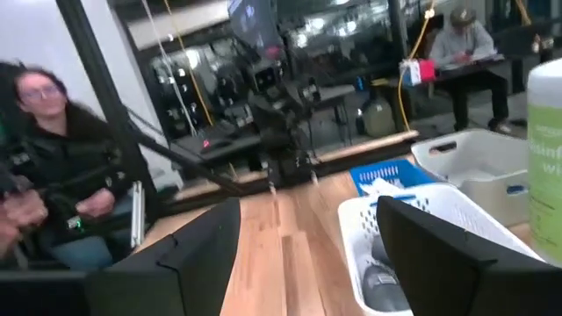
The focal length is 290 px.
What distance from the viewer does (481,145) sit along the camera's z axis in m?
0.527

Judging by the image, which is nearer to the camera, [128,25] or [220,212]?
[220,212]

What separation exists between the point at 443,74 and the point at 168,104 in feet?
8.851

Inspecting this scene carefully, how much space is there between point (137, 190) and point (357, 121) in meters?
3.132

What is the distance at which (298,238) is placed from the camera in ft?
1.621

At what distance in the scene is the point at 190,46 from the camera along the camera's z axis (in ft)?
9.853

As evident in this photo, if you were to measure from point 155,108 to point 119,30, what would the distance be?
2.702 ft

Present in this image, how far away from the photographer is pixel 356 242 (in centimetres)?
39.1

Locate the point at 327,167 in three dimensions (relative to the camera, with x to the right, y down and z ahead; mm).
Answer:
(105, 25, 738)

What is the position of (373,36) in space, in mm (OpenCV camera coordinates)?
(1005, -1402, 3271)

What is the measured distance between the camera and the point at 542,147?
0.926 ft

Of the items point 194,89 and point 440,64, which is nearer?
point 440,64

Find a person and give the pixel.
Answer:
(52, 161)

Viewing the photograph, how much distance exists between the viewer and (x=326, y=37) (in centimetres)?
325.6

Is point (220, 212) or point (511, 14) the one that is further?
point (511, 14)

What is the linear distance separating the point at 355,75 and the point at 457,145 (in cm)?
302.1

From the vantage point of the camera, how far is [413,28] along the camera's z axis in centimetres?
323.7

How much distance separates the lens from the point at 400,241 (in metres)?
0.088
